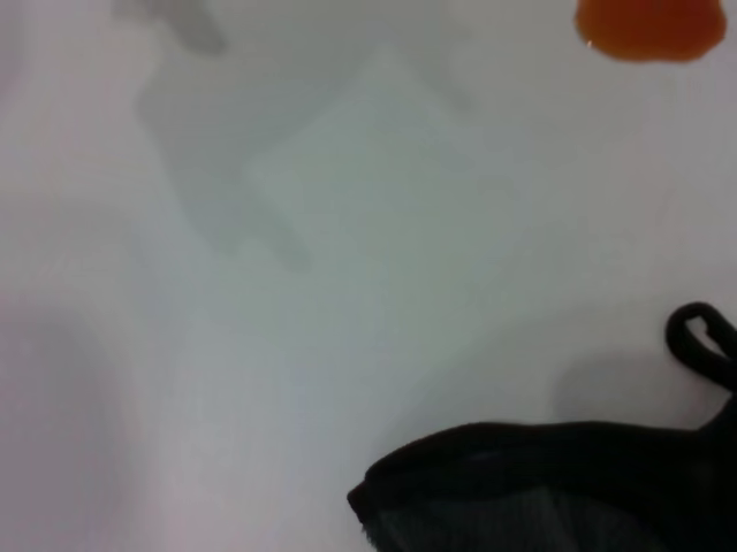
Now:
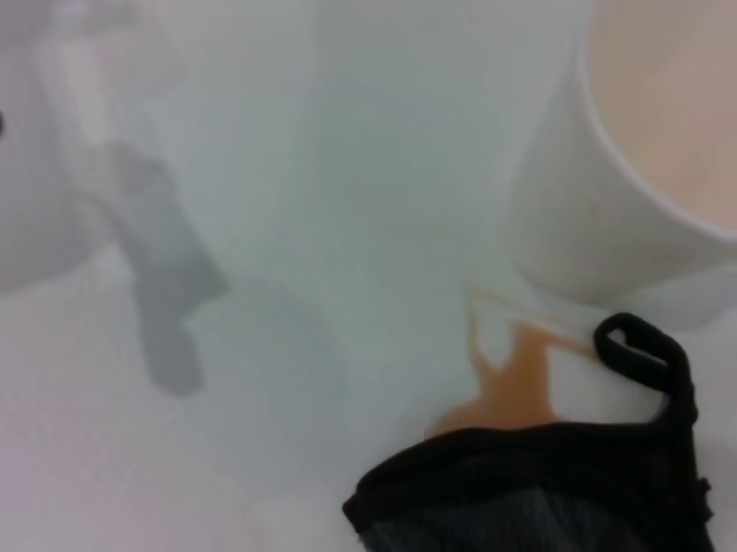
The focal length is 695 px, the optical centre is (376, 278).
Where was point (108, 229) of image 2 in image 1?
out of view
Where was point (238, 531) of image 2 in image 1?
[407, 115]
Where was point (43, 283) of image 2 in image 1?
out of view
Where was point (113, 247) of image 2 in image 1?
out of view
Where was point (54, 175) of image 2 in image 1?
out of view
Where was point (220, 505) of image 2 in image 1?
[388, 97]
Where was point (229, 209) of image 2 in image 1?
out of view
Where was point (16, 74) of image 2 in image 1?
out of view
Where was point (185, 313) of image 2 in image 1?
out of view
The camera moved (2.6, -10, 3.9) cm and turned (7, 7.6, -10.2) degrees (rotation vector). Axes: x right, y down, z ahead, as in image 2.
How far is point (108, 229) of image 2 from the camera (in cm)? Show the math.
Same point in image 1: out of view, so can't triangulate
Depth by eye ≈ 22.5 cm
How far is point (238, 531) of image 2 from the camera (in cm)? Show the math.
Same point in image 1: (407, 115)
Lens distortion: small
With the camera's turn undone = (407, 115) rotated by (-7, -7.6, 10.2) degrees = (336, 202)
Parallax in y = 202 - 531 = -329 px
Pixels from centre = 202 - 278 = -76 px
Depth = (focal length · move down - pixels from centre · move ahead) / parallax = (695 · (-10) - (-76) · 3.9) / (-329) = (-6950 - (-296.4)) / (-329) = -6653.6 / (-329) = 20.2 cm
